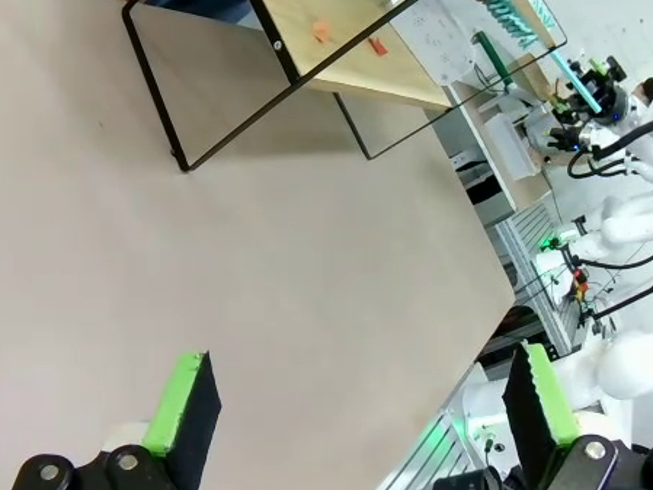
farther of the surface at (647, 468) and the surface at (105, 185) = surface at (105, 185)
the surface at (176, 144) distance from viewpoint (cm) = 49.5
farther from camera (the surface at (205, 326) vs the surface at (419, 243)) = surface at (419, 243)
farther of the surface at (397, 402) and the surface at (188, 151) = surface at (397, 402)
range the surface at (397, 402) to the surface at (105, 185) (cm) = 41.3
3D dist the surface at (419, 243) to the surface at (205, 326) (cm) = 48.3
